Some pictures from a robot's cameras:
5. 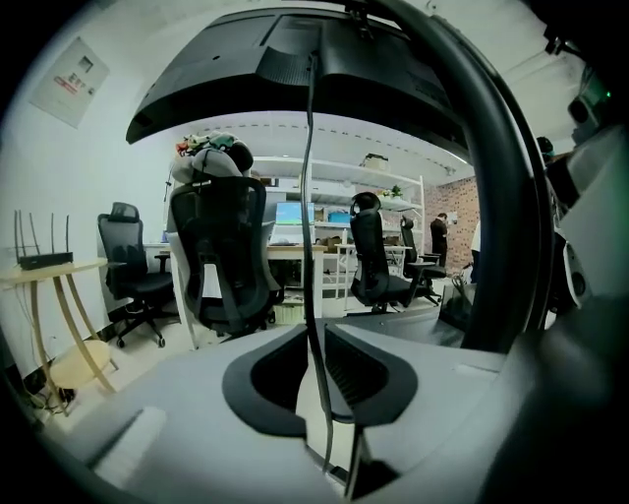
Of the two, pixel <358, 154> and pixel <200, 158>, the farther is pixel <358, 154>.
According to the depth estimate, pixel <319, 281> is 88 cm from the camera.
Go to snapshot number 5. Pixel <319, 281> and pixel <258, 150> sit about 288 cm from each other.
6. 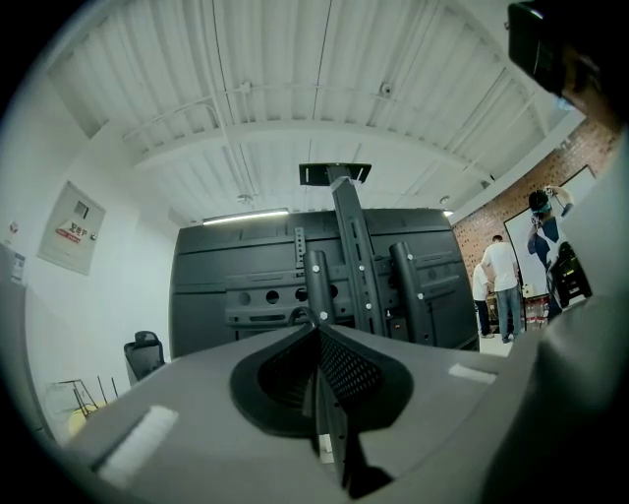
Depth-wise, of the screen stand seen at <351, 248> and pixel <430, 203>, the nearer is the screen stand seen at <351, 248>.
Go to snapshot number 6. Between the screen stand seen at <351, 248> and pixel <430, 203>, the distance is 339 cm.
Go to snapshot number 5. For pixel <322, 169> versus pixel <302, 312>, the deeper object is pixel <322, 169>.
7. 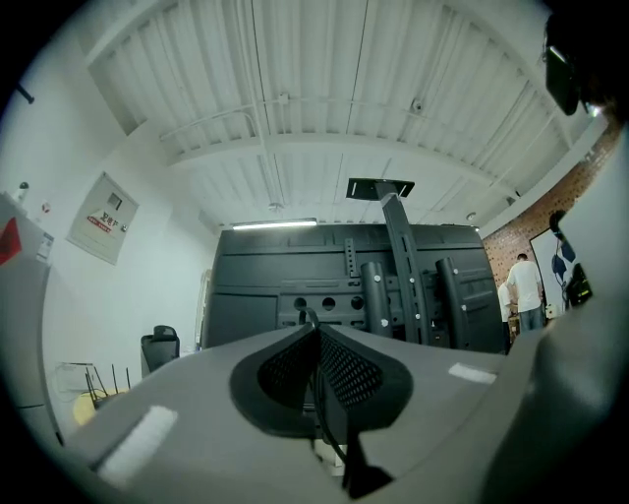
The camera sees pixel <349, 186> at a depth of 51 cm.
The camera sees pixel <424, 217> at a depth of 236 cm.
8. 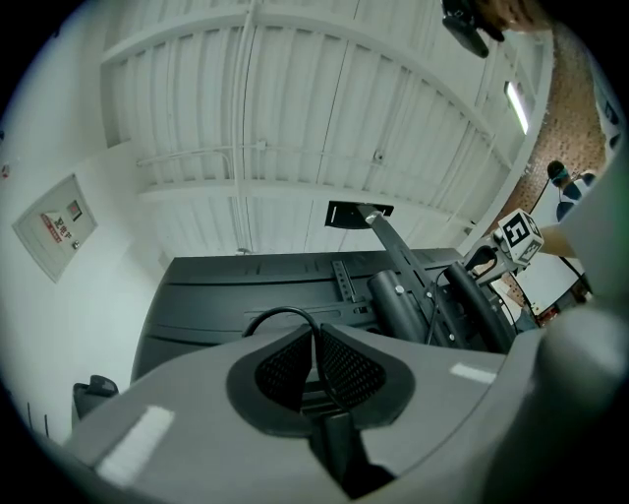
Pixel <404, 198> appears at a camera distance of 175 cm.
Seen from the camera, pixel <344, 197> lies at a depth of 147 cm.
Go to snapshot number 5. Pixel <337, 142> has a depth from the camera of 233 cm.
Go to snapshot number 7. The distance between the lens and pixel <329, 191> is 192 cm.
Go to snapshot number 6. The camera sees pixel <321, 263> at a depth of 30 cm.
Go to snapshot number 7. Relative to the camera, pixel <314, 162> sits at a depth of 151 cm.
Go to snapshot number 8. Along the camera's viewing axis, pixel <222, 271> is 35 cm out.
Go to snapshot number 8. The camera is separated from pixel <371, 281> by 22 cm.
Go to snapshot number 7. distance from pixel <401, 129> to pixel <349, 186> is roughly 132 cm
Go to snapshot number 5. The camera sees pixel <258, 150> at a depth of 244 cm.
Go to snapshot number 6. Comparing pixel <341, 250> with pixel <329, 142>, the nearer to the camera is pixel <341, 250>.
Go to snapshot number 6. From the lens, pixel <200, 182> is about 152 cm away.
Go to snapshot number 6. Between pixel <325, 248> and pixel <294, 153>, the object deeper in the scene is pixel <294, 153>.
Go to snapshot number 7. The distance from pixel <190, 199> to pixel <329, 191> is 202 cm.
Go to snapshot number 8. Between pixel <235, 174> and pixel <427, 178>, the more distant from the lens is pixel <427, 178>.
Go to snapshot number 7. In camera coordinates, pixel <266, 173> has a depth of 160 cm.
